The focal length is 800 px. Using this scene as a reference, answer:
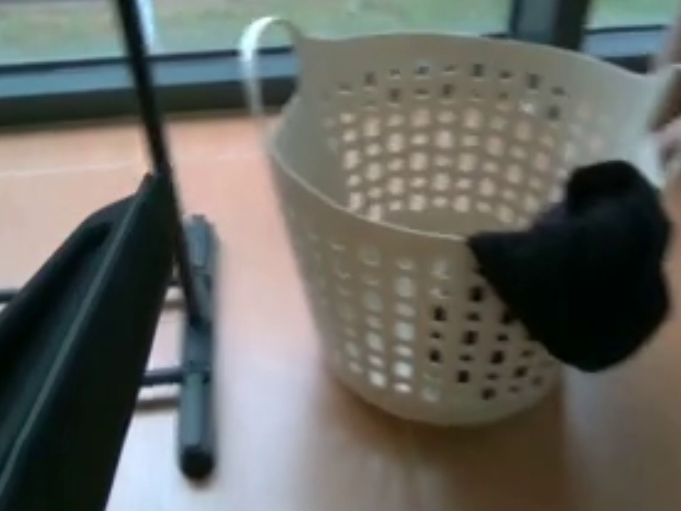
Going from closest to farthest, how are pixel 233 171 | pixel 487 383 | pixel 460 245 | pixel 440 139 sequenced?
pixel 460 245 < pixel 487 383 < pixel 440 139 < pixel 233 171

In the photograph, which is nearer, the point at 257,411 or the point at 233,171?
the point at 257,411

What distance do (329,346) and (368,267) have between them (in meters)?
0.192

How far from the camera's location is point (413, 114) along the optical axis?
100.1 cm

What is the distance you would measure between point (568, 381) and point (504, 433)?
0.377 ft

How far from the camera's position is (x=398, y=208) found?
1068mm

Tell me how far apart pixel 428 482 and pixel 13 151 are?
0.846 meters

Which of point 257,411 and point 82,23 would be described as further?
point 82,23

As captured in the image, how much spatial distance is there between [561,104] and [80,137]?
78.0 centimetres

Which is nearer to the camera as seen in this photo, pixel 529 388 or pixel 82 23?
pixel 529 388

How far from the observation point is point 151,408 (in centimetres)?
92.8

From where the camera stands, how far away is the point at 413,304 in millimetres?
751

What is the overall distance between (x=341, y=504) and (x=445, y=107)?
0.495 meters

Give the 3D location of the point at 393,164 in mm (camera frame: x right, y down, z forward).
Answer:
(72, -118, 1034)

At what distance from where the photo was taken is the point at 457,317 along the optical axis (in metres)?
0.747

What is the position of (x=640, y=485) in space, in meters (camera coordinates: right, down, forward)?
(0.328, 0.251, 0.841)

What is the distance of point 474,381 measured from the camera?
815mm

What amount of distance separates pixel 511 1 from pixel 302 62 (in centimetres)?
67.1

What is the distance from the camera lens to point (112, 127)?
1331 millimetres

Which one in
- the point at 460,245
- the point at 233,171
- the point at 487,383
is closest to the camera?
the point at 460,245

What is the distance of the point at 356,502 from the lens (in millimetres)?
838

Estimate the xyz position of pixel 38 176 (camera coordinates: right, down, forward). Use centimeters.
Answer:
(-45.5, -12.0, 124.5)

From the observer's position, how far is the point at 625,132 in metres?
0.870
